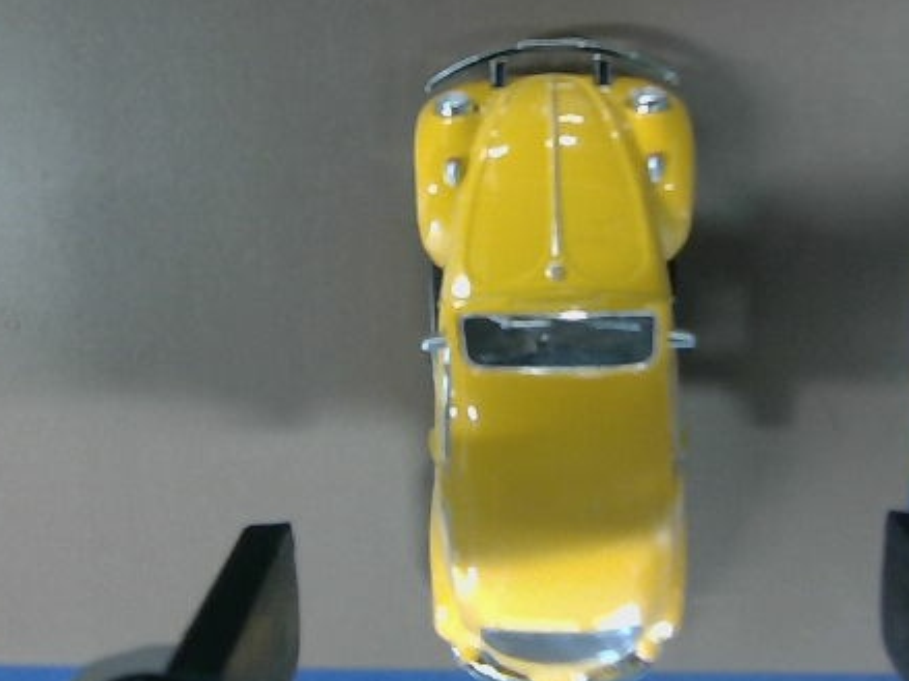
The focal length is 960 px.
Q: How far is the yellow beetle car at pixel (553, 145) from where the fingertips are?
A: Around 2.6 inches, I'd say.
